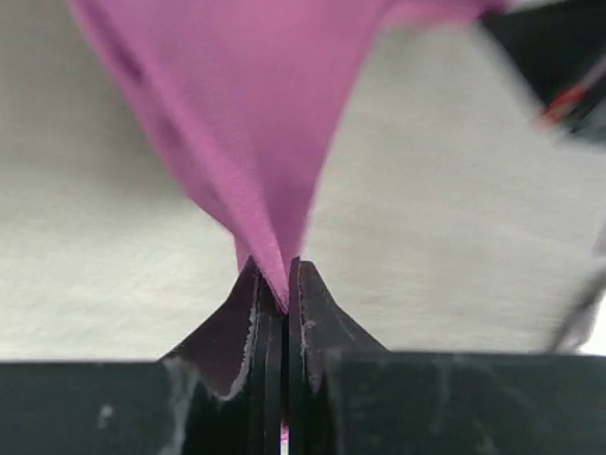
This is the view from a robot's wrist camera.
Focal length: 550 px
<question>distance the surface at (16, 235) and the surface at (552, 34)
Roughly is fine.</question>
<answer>about 27 centimetres</answer>
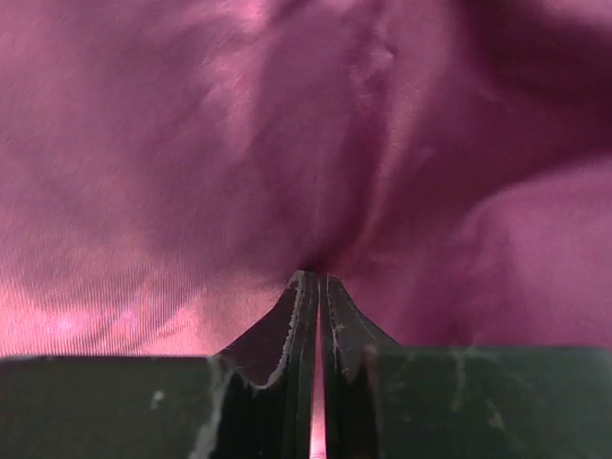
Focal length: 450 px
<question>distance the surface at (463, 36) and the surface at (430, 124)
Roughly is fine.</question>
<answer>about 3 centimetres</answer>
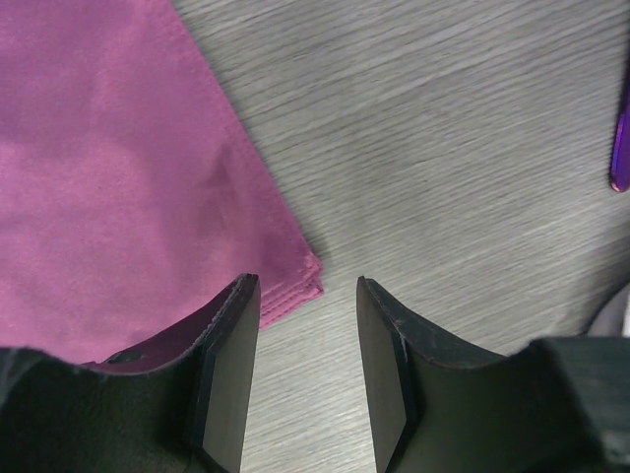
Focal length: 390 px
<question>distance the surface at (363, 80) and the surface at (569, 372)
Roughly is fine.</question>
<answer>about 15 centimetres</answer>
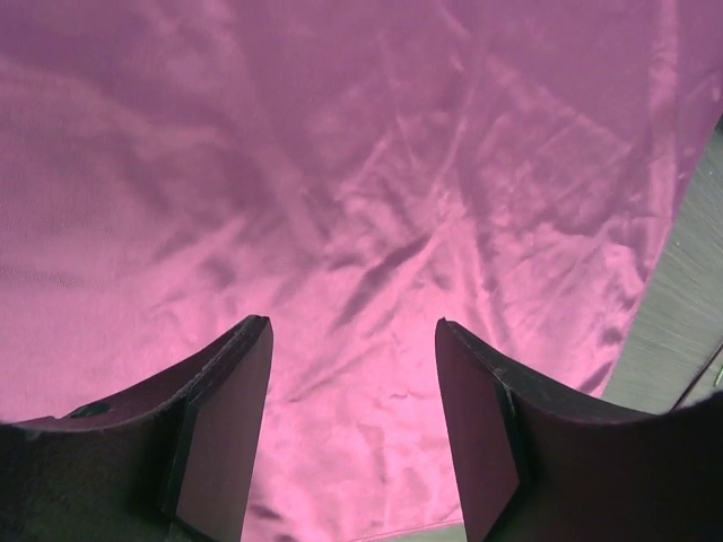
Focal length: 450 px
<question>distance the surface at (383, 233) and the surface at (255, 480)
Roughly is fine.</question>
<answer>about 16 centimetres</answer>
